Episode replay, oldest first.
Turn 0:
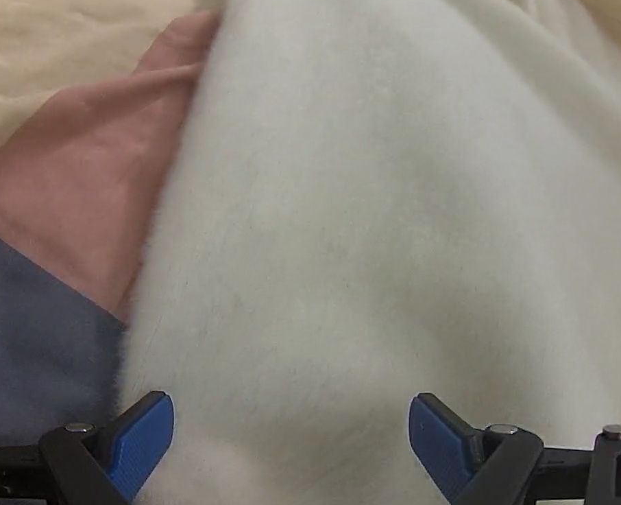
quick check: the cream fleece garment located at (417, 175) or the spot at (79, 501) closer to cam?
spot at (79, 501)
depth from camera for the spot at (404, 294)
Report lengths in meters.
0.18
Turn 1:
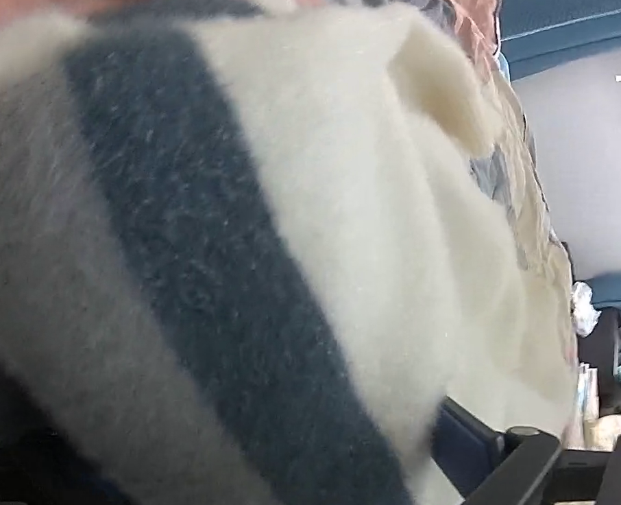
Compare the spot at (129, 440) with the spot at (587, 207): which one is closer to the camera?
spot at (129, 440)
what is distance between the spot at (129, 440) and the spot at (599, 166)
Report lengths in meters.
2.45
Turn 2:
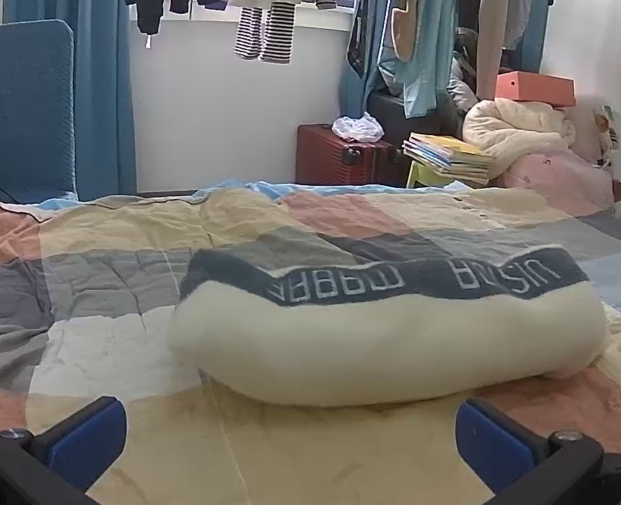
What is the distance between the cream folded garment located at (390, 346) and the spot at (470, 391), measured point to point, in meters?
0.12
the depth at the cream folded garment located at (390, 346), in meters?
0.45
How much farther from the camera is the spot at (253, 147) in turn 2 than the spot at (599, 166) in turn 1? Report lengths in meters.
0.51
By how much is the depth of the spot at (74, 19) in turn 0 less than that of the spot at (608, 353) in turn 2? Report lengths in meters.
0.38
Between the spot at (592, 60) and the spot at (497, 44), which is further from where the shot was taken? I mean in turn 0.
spot at (592, 60)
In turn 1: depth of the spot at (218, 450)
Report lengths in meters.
0.09
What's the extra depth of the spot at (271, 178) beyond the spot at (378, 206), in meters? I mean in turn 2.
1.71
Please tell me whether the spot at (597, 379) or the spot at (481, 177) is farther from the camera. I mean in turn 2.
spot at (481, 177)
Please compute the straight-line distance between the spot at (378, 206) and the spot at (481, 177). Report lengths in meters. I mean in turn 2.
1.06
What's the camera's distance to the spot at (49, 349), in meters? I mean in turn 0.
0.15
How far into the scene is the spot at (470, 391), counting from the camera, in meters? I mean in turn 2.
0.50
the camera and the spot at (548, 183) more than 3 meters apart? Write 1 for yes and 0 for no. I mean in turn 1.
0
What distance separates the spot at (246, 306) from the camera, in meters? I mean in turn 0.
0.16
